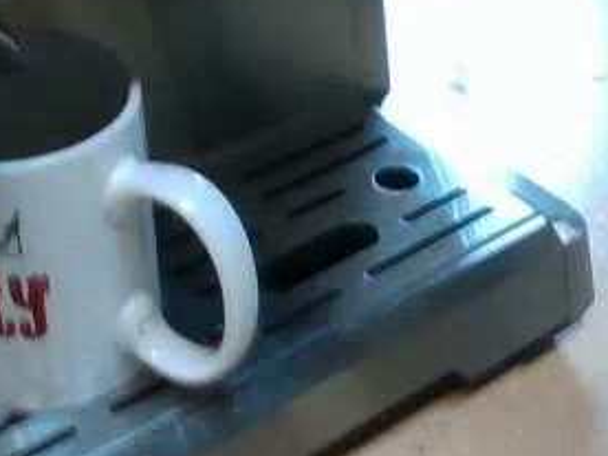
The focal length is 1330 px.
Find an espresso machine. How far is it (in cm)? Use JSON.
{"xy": [353, 212], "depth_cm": 51.9}
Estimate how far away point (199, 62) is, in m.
0.51
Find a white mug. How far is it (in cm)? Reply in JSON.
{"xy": [69, 322], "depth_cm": 40.7}
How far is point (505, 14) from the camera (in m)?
0.77
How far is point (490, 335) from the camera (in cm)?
51.3
